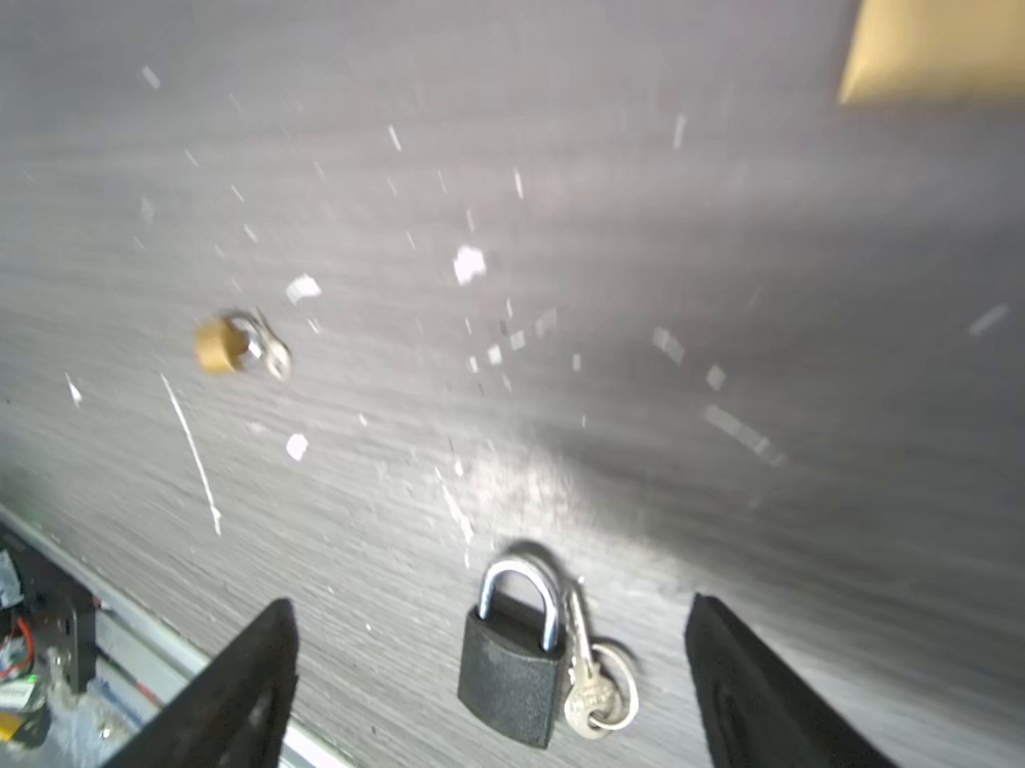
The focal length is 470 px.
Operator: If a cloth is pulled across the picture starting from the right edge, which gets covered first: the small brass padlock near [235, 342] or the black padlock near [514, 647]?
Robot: The black padlock
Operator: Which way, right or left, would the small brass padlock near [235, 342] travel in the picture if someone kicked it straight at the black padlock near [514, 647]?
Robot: Right
